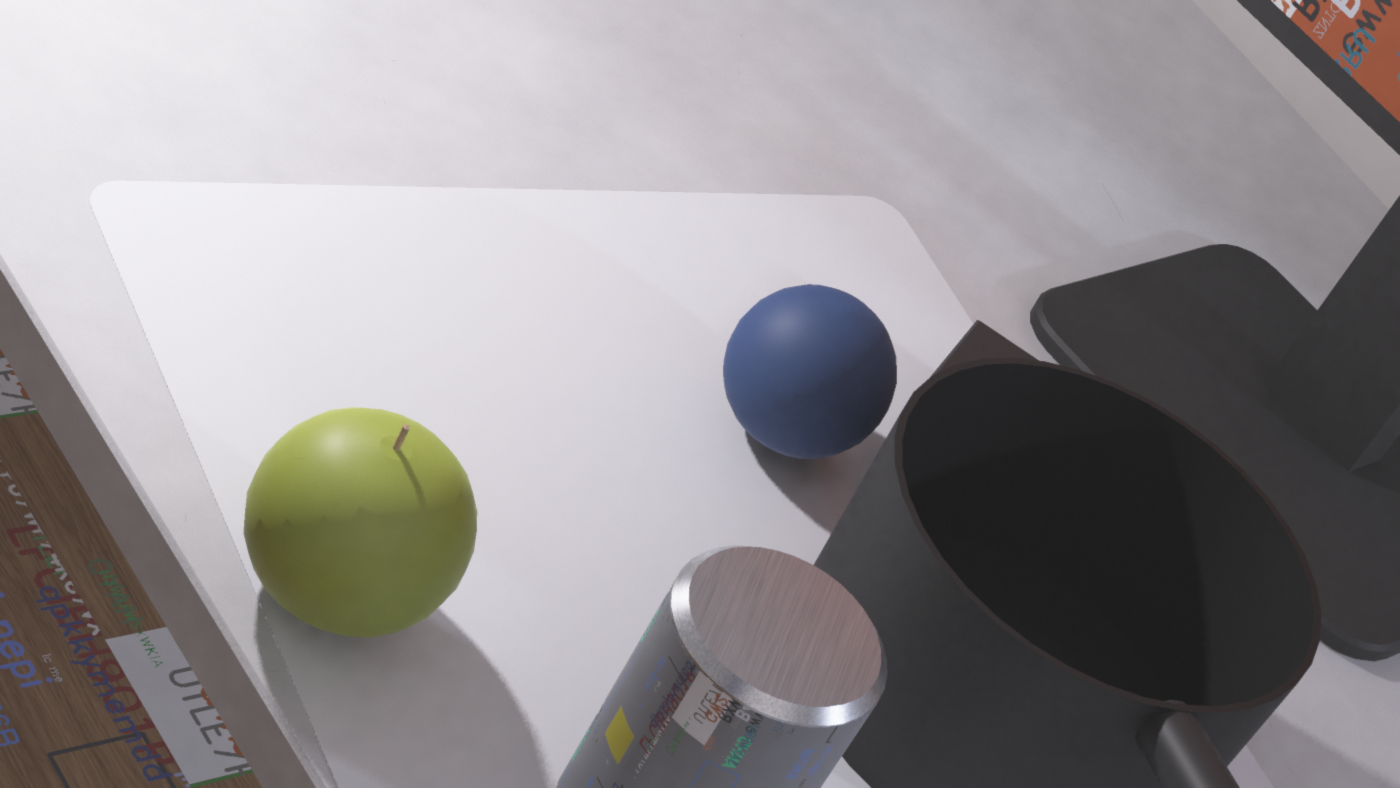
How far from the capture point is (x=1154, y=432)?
3.782ft

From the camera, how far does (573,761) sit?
997mm

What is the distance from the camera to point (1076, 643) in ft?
3.859

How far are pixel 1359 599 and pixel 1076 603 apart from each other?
144mm

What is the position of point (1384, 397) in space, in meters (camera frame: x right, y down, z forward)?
(0.294, 0.002, 1.308)

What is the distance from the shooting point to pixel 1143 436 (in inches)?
45.48

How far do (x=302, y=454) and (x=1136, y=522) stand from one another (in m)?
0.349

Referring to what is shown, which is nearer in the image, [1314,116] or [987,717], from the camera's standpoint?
[987,717]

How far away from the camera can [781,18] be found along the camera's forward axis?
143.2 centimetres

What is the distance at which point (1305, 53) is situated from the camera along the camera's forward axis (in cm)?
129.1

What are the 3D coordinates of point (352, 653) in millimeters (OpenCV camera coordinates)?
(-117, 87, 1024)

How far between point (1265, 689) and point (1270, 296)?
0.345m

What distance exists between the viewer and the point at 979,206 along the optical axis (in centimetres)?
138.3

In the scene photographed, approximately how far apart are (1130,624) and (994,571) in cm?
5.7

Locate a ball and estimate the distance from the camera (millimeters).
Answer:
[810,371], 1148 millimeters

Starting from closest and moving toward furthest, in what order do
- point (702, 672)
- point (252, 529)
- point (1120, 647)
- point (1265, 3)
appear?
1. point (702, 672)
2. point (252, 529)
3. point (1120, 647)
4. point (1265, 3)

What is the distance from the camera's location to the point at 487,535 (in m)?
1.092

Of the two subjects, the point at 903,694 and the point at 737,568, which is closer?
the point at 737,568
